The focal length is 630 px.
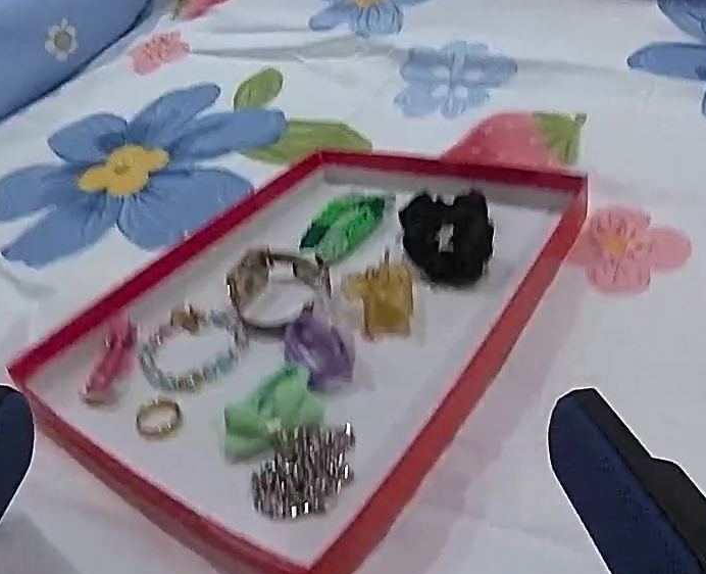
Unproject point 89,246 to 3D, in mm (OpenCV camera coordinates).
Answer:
(-193, -27, 433)

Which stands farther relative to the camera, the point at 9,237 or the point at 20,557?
the point at 9,237

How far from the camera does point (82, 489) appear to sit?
0.798 ft

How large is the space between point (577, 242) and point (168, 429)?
249 mm

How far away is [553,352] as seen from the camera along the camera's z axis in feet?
0.959

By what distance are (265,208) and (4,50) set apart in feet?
1.477

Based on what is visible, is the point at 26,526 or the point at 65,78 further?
the point at 65,78

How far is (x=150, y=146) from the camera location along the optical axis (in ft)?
1.792

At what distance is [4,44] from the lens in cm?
62.2

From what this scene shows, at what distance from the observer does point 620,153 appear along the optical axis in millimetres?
405

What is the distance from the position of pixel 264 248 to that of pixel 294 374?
0.359 feet

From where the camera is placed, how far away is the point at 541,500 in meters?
0.227

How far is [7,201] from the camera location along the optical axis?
512mm

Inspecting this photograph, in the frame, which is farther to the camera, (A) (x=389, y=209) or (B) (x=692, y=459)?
(A) (x=389, y=209)

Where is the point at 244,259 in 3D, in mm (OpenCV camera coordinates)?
(-63, -15, 364)

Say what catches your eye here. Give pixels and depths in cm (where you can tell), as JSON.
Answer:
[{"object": "gold ring", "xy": [159, 416]}, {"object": "yellow clip", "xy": [382, 301], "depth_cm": 32.0}, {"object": "black scrunchie", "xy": [445, 235]}, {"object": "silver coil", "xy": [302, 470], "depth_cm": 25.0}]

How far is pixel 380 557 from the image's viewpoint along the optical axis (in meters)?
0.218

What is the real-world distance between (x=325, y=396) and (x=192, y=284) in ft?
0.457
